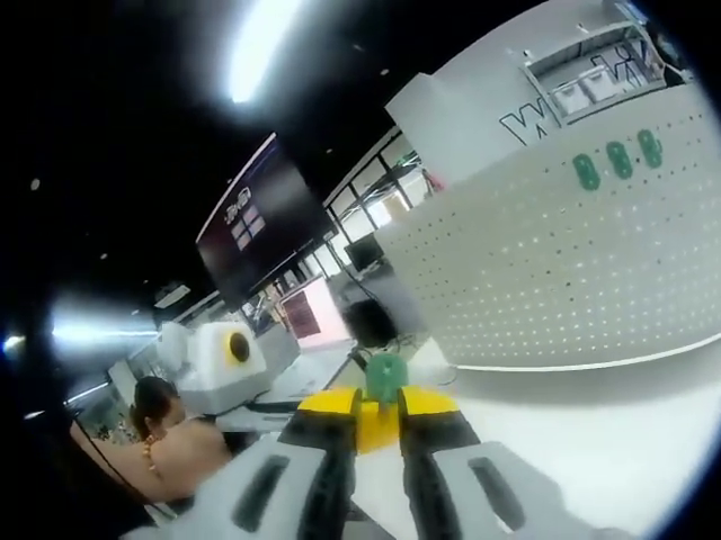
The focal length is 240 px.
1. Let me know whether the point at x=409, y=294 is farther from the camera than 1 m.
No
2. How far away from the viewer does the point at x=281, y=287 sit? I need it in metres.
3.94
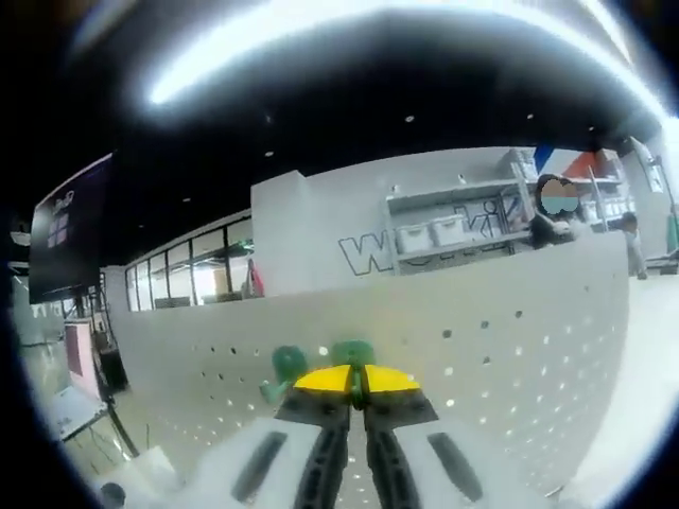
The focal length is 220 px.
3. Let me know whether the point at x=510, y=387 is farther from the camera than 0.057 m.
Yes
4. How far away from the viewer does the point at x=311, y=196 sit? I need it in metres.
2.85
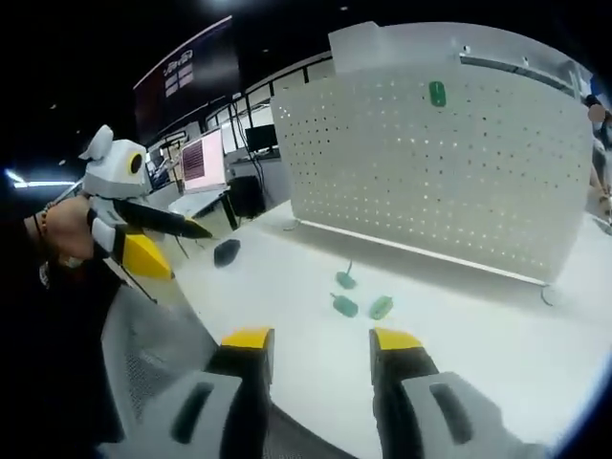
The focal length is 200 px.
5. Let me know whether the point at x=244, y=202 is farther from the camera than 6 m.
No
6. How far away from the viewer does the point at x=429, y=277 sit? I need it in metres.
0.33
